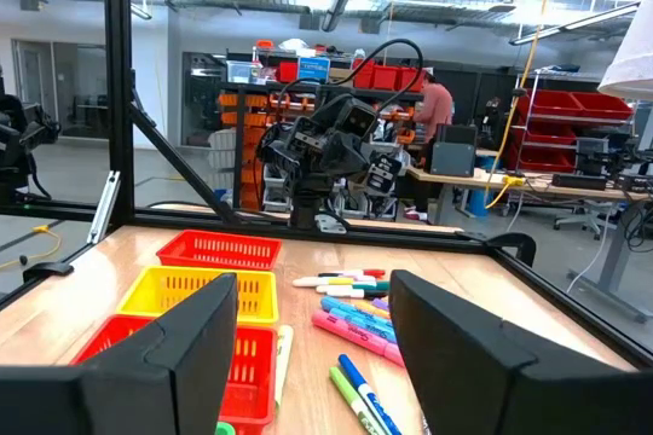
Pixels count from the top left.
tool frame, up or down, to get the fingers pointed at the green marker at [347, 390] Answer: Down
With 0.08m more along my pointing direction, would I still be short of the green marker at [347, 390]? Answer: Yes
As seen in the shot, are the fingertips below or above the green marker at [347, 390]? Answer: Above
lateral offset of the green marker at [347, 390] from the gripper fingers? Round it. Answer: Right 5cm
